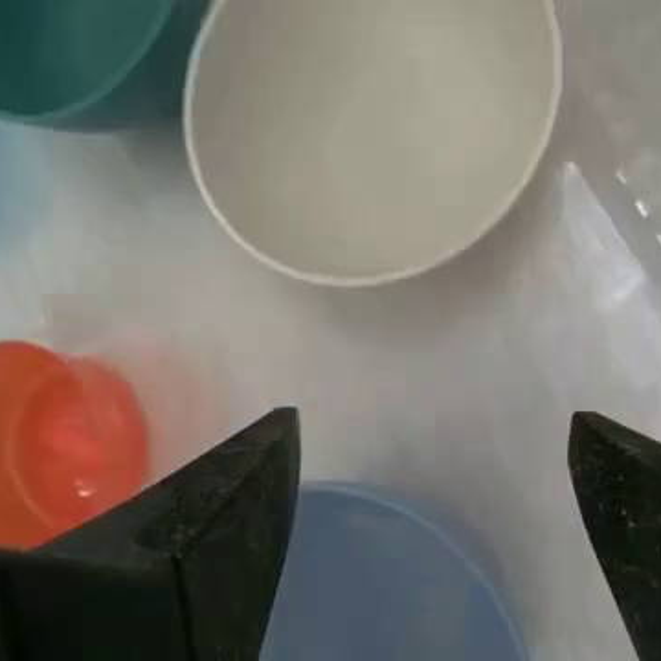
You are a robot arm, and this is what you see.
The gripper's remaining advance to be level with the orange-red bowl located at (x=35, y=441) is 20.2 cm.
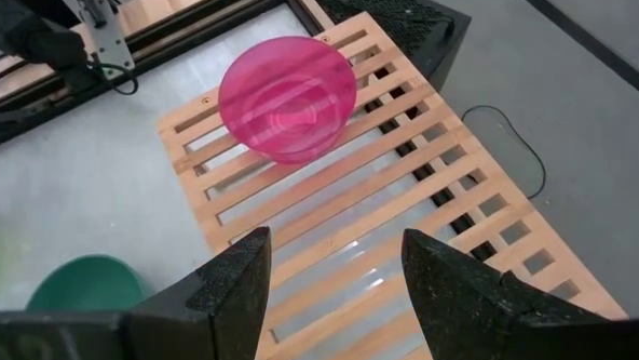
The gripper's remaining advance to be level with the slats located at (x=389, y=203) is 17.9 cm.
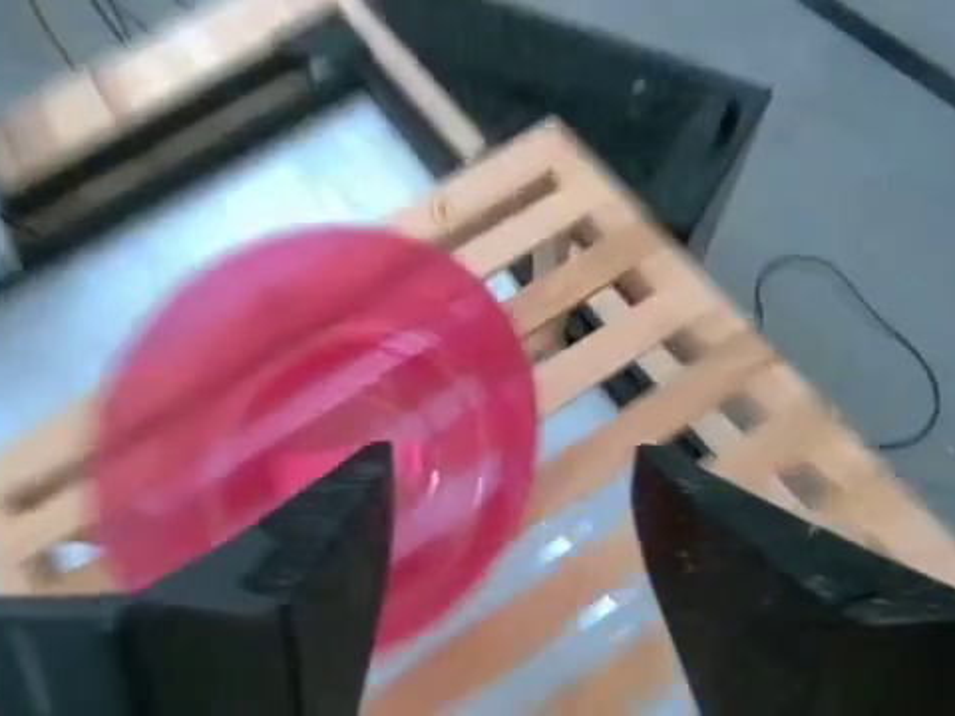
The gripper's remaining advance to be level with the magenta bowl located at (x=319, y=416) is 9.4 cm.
